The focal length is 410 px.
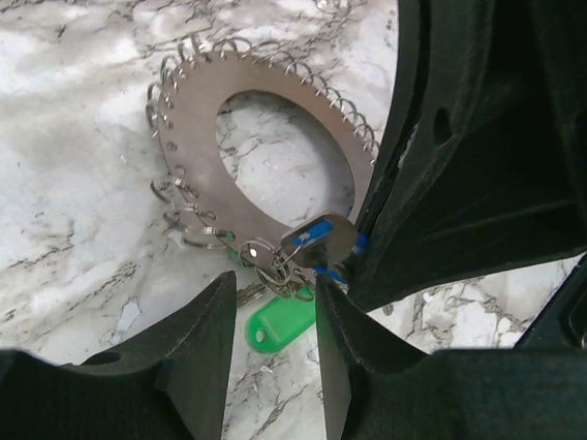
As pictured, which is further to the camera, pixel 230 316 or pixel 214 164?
pixel 214 164

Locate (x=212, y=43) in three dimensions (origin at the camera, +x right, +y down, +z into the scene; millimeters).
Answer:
(-46, -101, 234)

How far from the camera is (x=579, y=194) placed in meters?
0.103

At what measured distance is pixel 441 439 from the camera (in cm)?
3.5

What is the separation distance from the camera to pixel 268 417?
189mm

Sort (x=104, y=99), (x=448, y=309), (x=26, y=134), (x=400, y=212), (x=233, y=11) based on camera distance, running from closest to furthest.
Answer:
(x=400, y=212)
(x=26, y=134)
(x=104, y=99)
(x=233, y=11)
(x=448, y=309)

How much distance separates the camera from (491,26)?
74 mm

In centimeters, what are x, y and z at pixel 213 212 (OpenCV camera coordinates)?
(-3.5, -0.3, 17.6)

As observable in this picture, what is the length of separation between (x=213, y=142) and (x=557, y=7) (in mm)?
156

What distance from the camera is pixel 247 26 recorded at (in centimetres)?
25.1

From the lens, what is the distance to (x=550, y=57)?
77mm

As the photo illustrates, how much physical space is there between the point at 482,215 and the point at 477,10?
0.063 metres

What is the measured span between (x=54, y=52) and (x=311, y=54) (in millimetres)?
153

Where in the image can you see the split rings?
(268,259)

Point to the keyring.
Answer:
(197, 133)

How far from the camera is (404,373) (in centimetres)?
4.0

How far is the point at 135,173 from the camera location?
0.624ft

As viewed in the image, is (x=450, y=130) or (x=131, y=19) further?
(x=131, y=19)

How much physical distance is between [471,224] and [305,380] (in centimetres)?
12.5
